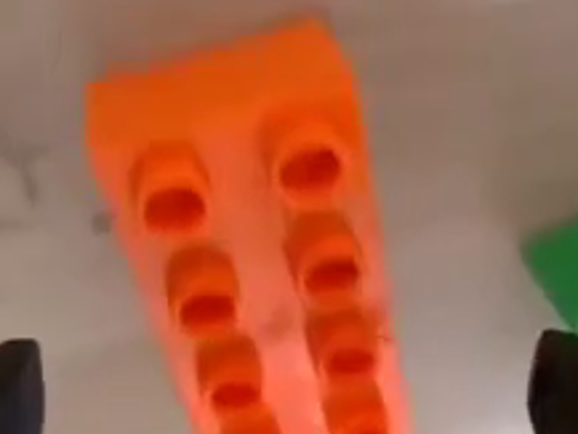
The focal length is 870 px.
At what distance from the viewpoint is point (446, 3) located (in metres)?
0.135

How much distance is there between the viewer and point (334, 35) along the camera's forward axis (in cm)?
13.4

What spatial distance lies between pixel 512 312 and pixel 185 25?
0.310 ft

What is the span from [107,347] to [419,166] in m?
0.067

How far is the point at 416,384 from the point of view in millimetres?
190

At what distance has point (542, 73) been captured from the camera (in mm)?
147

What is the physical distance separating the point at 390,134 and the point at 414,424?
0.263 ft

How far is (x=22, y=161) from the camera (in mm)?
135

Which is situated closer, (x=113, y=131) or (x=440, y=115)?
(x=113, y=131)

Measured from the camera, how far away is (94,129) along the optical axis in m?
0.119

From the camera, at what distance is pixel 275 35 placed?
0.423 ft

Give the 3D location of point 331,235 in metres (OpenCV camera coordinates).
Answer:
(0.006, 0.003, 0.122)

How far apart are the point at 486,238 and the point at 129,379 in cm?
7.5

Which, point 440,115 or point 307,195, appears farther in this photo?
point 440,115

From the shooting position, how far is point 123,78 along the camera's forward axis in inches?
5.07

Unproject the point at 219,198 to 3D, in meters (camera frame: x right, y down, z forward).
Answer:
(-0.010, -0.003, 0.119)
